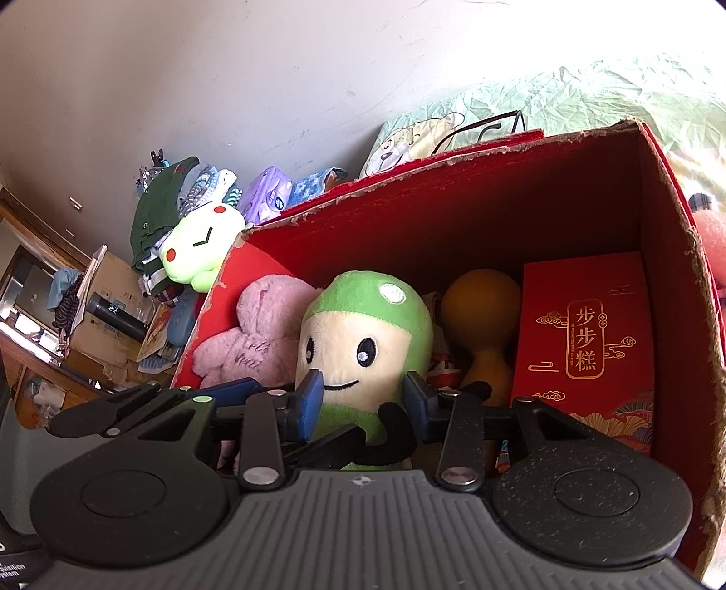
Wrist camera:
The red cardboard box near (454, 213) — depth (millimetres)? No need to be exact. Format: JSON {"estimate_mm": 190}
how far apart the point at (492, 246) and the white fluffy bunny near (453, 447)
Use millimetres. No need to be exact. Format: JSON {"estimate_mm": null}
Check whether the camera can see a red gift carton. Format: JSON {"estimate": true}
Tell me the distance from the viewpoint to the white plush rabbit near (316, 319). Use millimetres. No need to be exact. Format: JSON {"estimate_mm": null}
